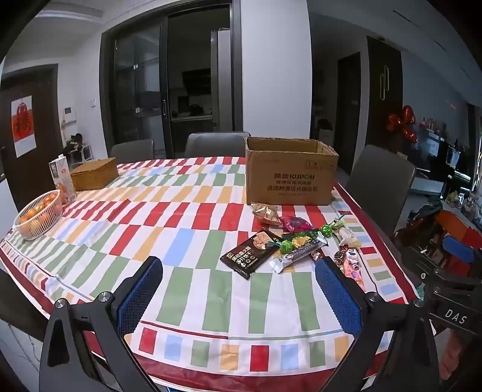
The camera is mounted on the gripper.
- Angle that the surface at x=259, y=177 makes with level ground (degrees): 87
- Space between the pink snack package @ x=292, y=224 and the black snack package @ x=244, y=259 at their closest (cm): 2.0
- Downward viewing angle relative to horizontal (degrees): 28
